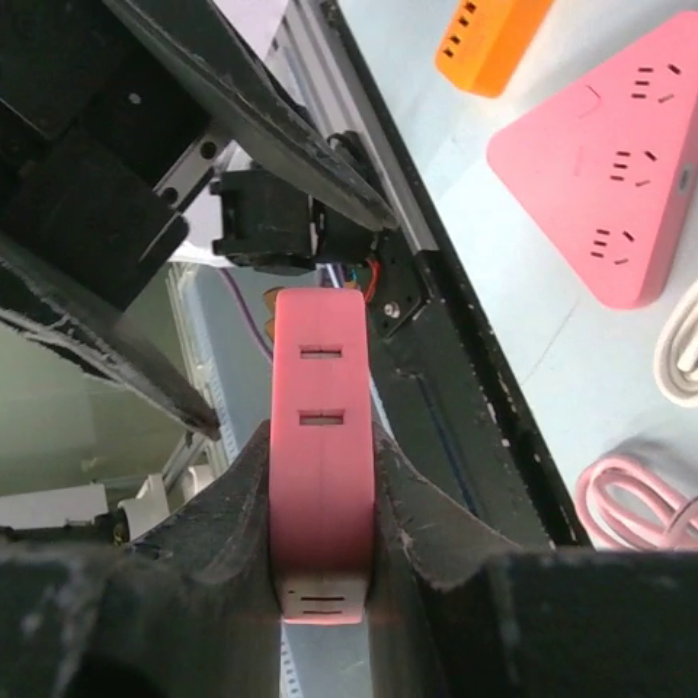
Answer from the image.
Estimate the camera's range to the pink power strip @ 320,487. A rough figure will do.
Roughly 10 cm.
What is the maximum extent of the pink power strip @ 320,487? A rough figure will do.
Roughly 6 cm.
